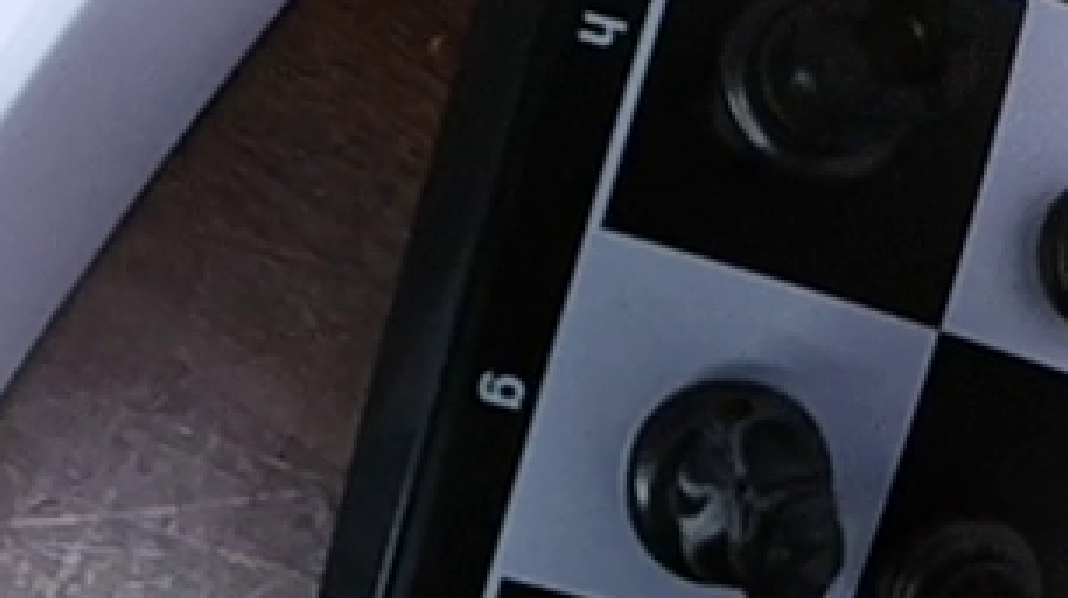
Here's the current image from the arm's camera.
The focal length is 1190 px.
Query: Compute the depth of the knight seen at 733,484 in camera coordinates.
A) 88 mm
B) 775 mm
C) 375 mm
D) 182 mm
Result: A
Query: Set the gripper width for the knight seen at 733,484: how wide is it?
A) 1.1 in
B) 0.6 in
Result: B
